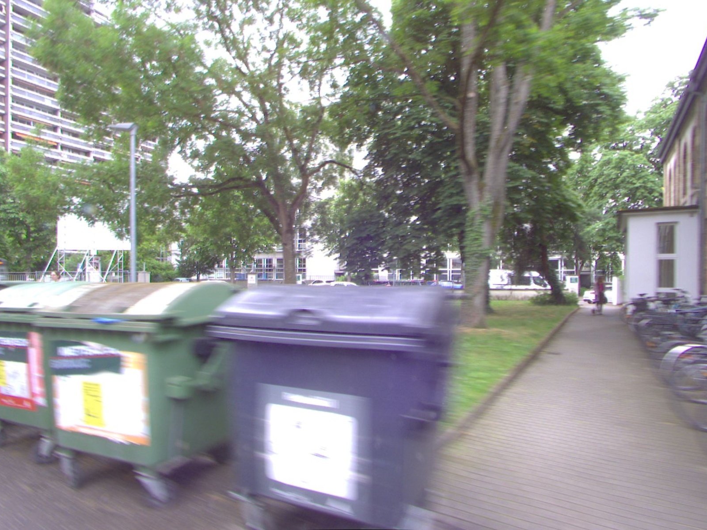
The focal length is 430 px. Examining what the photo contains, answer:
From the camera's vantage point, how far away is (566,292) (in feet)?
93.2

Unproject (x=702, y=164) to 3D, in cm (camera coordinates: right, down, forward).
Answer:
(1104, -306, 1363)

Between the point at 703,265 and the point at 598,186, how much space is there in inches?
1058

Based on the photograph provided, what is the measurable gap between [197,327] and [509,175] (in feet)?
42.8

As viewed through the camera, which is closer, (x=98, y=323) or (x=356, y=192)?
(x=98, y=323)

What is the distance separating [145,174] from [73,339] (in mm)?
12338

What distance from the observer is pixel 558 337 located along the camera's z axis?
38.5 ft

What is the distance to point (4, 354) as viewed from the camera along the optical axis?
12.1 feet

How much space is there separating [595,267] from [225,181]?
147ft

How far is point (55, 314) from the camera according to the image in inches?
121

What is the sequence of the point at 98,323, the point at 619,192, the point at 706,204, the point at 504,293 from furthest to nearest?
1. the point at 619,192
2. the point at 504,293
3. the point at 706,204
4. the point at 98,323

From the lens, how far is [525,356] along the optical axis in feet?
26.1

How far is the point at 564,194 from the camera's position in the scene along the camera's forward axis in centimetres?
1851

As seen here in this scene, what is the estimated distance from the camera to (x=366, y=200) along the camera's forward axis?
23.6 metres

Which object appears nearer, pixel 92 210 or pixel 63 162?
pixel 92 210

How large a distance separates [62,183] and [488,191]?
11052mm

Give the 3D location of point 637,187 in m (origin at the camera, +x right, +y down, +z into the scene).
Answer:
(18.27, -4.80, 27.80)

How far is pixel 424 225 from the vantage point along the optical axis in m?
17.3

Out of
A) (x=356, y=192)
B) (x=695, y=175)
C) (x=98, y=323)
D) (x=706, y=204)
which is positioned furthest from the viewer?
(x=356, y=192)

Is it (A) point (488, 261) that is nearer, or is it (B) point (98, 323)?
(B) point (98, 323)

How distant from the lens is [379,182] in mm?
19798

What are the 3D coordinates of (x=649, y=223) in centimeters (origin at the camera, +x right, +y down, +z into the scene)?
(1005, -134, 1465)

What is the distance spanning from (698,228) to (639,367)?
923 cm
